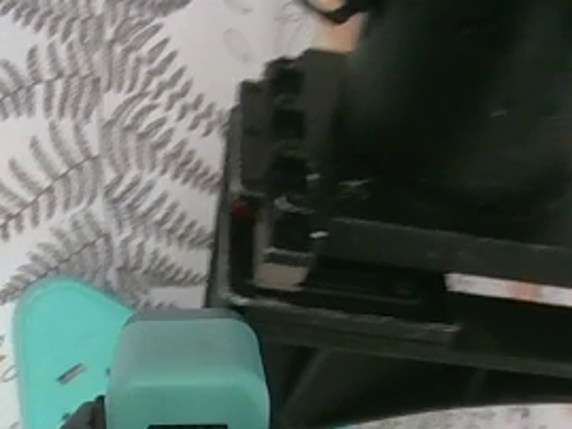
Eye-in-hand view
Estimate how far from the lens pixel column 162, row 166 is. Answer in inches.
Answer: 11.0 in.
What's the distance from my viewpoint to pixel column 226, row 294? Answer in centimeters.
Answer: 17.3 cm.
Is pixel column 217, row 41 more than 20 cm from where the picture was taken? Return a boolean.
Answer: True
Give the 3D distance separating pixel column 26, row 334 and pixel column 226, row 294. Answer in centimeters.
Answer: 9.5 cm.
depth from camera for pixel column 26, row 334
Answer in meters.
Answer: 0.240 m.
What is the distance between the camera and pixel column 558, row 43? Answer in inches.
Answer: 6.3 in.
